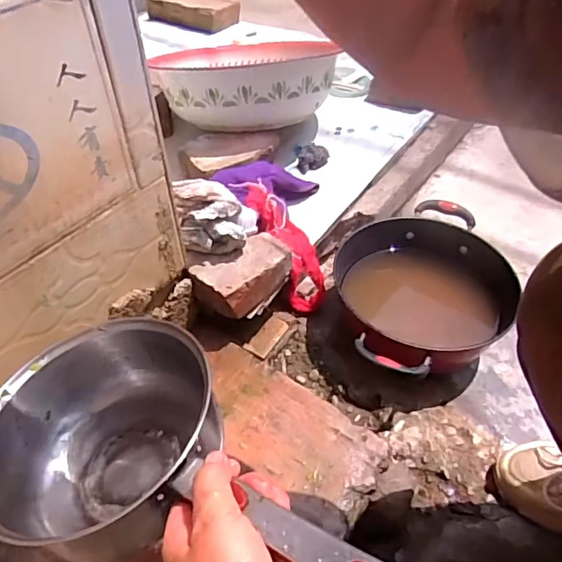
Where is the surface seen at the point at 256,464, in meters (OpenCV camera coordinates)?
(-0.030, 0.222, 0.628)

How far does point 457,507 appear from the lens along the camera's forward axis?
63.5 centimetres

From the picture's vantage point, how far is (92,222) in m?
0.53

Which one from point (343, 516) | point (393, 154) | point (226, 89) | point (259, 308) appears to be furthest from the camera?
point (393, 154)

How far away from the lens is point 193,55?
101.3 cm

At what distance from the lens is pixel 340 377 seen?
0.71 metres

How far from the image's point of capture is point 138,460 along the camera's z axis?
436mm

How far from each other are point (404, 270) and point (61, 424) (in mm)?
524

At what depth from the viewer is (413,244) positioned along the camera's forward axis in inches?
31.56

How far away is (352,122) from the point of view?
0.97m

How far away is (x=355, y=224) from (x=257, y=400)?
0.34 meters

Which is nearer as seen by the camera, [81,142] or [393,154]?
[81,142]

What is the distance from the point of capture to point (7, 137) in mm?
426

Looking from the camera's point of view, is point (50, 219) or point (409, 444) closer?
point (50, 219)

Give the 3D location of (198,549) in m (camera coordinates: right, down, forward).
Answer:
(-0.043, 0.141, 0.273)

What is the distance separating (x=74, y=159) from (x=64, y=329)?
0.18 meters

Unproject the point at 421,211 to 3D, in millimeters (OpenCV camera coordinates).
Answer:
(221, -109, 815)

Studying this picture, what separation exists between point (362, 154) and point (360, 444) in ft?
1.84

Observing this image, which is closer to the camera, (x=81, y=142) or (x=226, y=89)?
(x=81, y=142)

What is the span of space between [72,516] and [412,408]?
43.6cm

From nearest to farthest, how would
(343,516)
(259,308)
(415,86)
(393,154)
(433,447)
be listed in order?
(415,86), (343,516), (433,447), (259,308), (393,154)

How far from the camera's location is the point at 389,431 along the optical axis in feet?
2.22

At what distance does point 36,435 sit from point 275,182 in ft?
1.59
